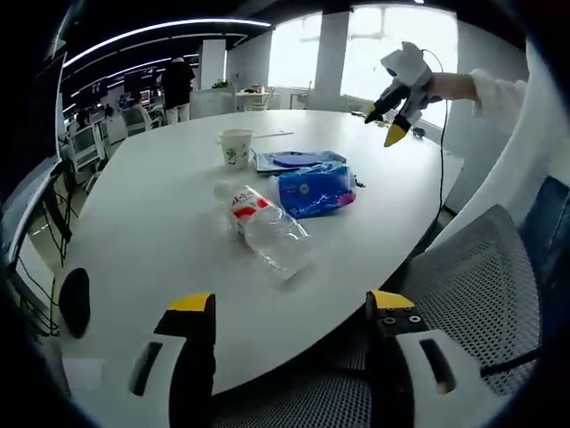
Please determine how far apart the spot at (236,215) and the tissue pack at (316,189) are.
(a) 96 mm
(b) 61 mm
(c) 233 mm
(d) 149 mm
d

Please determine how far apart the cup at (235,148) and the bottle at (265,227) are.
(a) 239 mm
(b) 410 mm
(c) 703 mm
a

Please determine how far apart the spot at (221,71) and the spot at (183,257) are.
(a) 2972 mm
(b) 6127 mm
b

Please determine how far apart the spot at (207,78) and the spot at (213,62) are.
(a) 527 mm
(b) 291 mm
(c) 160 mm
a

